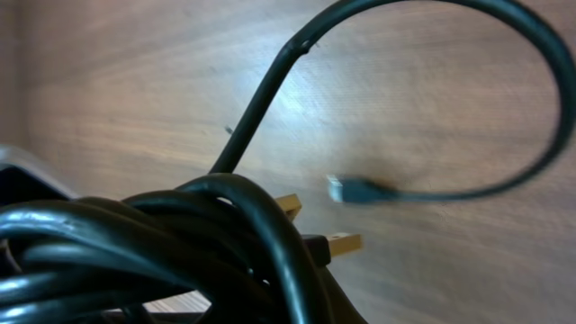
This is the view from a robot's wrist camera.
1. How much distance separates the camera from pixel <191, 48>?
~32.8 centimetres
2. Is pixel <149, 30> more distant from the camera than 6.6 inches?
yes
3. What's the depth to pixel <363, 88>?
~22.7 centimetres
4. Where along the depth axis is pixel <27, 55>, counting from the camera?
~59.2 centimetres
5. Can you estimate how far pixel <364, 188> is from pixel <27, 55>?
~73.1 centimetres
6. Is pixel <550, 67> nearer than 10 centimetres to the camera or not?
no
